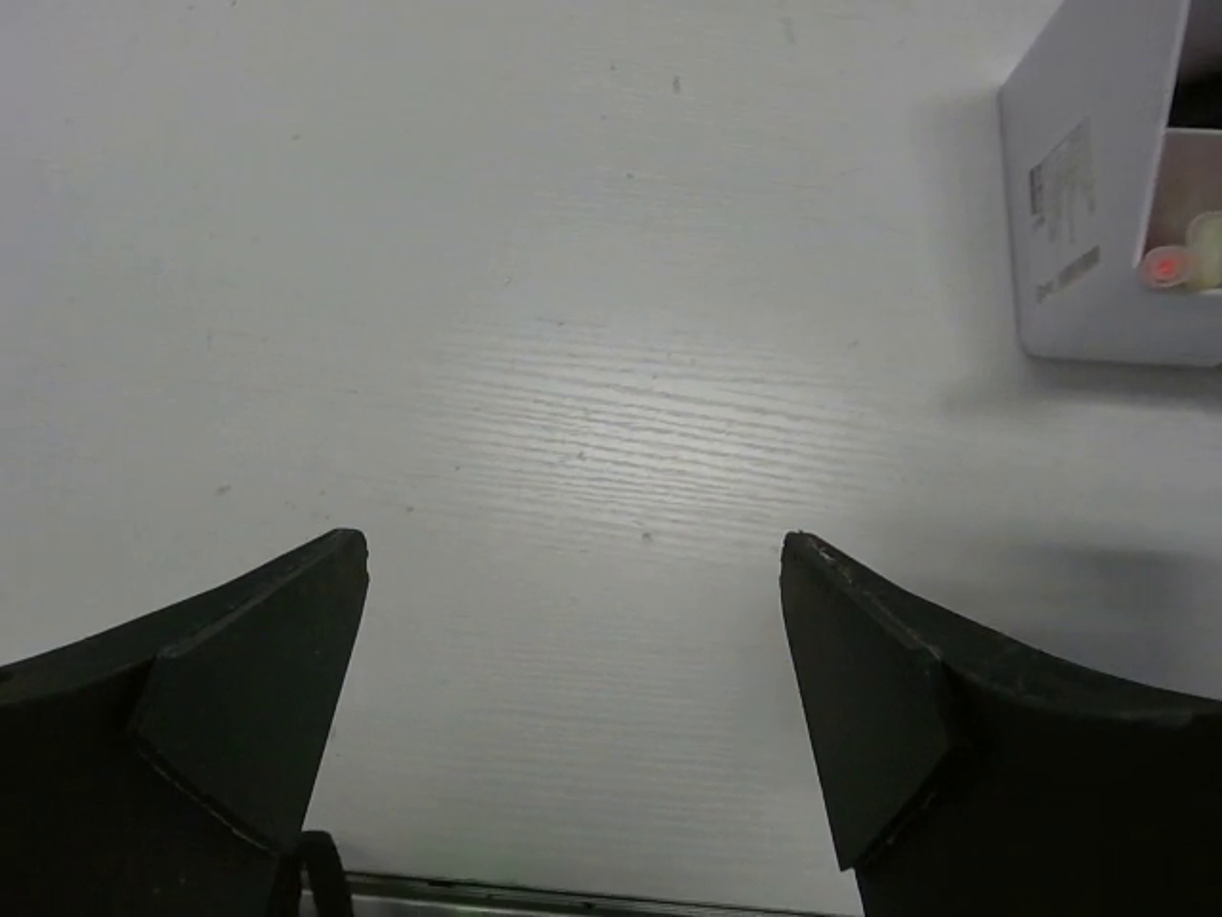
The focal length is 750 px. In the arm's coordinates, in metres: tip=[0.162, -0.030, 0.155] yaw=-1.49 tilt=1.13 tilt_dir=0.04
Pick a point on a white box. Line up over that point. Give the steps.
White box: at (1110, 186)
Going straight down, the gripper lands at: (553, 599)
Offset right in the image ≈ 0.195 m
Offset up in the image ≈ 0.144 m
Image right, in the arm's axes = (cos(yaw), sin(yaw)) = (cos(-1.49), sin(-1.49)) = (0.081, -0.997)
Image up, in the arm's axes = (-sin(yaw), cos(yaw)) = (0.997, 0.081)
Move = offset right × image right + offset up × image up = 0.195 × (0.081, -0.997) + 0.144 × (0.997, 0.081) = (0.159, -0.183) m
New position = tip + move = (0.162, -0.030) + (0.159, -0.183) = (0.321, -0.213) m
Distance to move = √(0.159² + (-0.183)²) = 0.242 m
Lined up already (within 0.02 m)? 0.242 ≥ 0.02, so no
